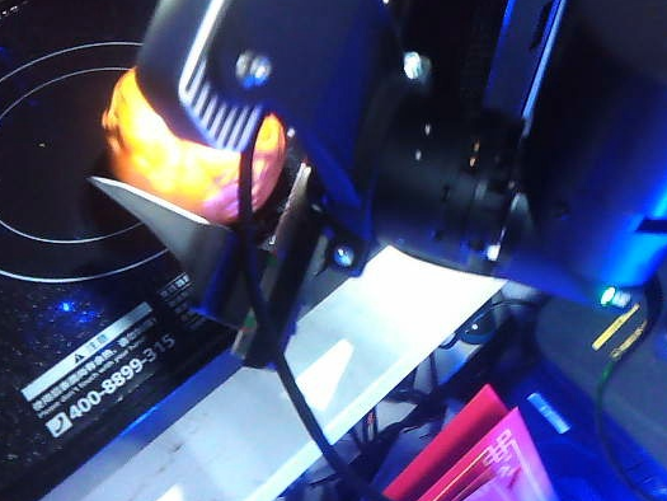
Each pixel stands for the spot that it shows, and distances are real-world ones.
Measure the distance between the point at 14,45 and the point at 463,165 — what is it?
12.06 inches

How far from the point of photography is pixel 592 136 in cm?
13.1

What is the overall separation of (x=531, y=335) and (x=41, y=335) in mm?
465

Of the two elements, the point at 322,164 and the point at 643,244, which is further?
the point at 322,164

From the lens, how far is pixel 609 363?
540 millimetres

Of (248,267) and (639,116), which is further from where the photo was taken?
(248,267)

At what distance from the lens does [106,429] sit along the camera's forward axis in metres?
0.245

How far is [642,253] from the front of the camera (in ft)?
0.485

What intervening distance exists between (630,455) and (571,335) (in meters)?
0.122

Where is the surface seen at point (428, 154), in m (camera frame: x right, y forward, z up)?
(0.030, 0.182, 0.030)

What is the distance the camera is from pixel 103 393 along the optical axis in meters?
0.252

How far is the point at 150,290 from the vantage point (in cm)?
27.5

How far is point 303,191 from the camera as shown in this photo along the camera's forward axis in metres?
0.213

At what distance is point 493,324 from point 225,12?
2.022 feet

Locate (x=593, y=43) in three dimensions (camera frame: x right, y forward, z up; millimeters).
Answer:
(55, 120, 44)

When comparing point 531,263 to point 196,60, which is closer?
point 196,60

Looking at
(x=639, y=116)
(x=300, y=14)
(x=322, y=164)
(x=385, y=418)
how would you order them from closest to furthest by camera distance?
1. (x=639, y=116)
2. (x=300, y=14)
3. (x=322, y=164)
4. (x=385, y=418)

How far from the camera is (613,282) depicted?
0.161m

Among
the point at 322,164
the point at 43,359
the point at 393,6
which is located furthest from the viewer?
the point at 43,359

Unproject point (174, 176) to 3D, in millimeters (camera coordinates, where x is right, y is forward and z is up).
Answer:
(-62, 231, 29)

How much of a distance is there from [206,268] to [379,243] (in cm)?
6.2

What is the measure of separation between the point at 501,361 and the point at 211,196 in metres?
0.490

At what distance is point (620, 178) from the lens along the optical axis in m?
0.131
